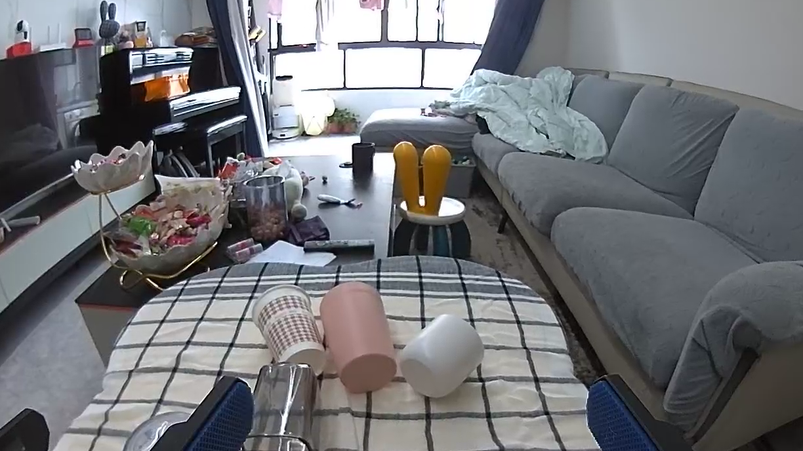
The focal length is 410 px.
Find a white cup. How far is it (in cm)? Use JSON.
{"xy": [445, 352], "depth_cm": 37.3}
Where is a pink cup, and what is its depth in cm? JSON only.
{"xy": [353, 317], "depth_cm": 40.7}
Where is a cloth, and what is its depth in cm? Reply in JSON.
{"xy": [529, 113], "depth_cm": 215.3}
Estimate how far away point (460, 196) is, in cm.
249.4
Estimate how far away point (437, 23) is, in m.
4.072
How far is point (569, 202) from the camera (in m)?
1.264
